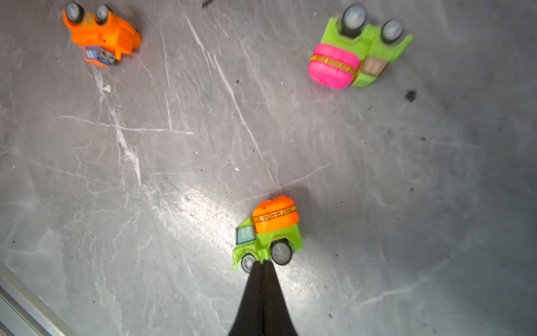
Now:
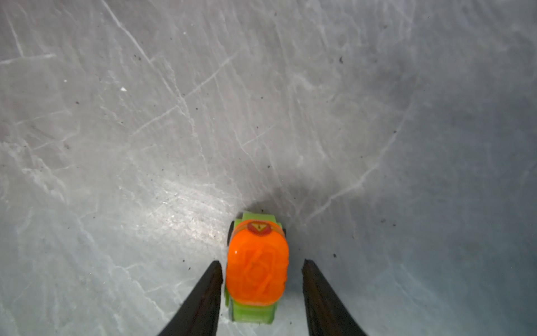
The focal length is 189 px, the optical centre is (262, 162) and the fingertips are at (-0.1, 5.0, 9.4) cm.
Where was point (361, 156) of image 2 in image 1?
[415, 268]
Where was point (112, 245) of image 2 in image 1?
[203, 279]
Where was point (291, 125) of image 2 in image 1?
[361, 229]
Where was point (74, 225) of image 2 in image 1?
[179, 256]
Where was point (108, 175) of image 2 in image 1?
[212, 228]
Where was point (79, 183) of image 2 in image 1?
[189, 227]
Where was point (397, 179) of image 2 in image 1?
[444, 295]
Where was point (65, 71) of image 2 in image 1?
[198, 146]
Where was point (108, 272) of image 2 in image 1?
[196, 298]
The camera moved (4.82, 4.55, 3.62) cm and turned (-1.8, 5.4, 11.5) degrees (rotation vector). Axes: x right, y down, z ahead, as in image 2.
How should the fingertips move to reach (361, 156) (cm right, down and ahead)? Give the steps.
In image 1: (415, 268)
Lens distortion: small, but non-square pixels can throw off triangulation
Depth by eye ~ 10.4 cm
Right of the camera = (x - centre x) * depth / focal length = (361 - 262) * 10.4 / 189 = 5.4 cm
Down from the camera = (y - centre y) * depth / focal length = (156 - 162) * 10.4 / 189 = -0.3 cm
From the fingertips = (right, down, depth) - fingertips = (5.4, -0.3, 10.4) - (-0.1, 5.0, 9.4) = (5.5, -5.3, 1.0) cm
Would the fingertips close on that exact spot? no
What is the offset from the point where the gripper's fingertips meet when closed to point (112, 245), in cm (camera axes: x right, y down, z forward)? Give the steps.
In image 1: (203, 279)
Lens distortion: small
Without the rotation = (203, 279) rotated by (1.8, -5.4, -11.5) degrees = (209, 285)
Parallax in x = 209 - 112 = 97 px
Pixels from centre = 209 - 262 = -53 px
Depth = (focal length * move right - pixels from centre * move ahead) / parallax = (189 * 4.82 - (-53) * 3.62) / 97 = (910.98 - (-191.86)) / 97 = 1102.84 / 97 = 11.4 cm
Right of the camera ~ -9.1 cm
Down from the camera ~ 4.6 cm
From the fingertips = (right, down, depth) - fingertips = (-9.1, 4.6, 11.4) - (-0.1, 5.0, 9.4) = (-9.0, -0.4, 2.0) cm
Would the fingertips close on that exact spot? no
